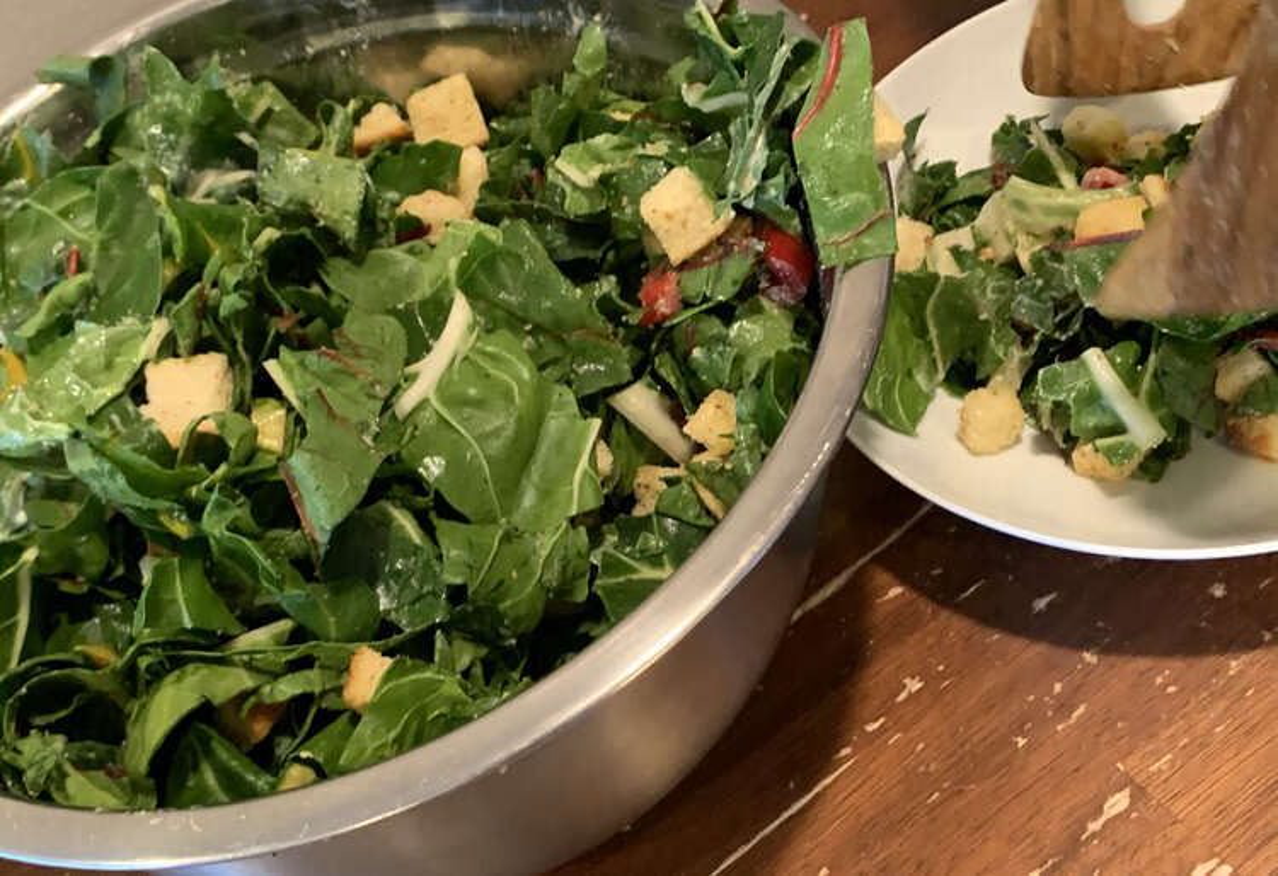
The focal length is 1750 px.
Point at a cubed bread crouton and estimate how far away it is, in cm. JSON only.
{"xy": [682, 215], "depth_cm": 44.2}
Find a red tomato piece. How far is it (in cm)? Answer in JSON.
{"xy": [786, 266], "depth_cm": 44.7}
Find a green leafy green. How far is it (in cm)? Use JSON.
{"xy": [844, 157], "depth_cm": 42.8}
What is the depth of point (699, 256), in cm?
45.4
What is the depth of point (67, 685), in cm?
42.6
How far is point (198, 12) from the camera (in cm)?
49.6
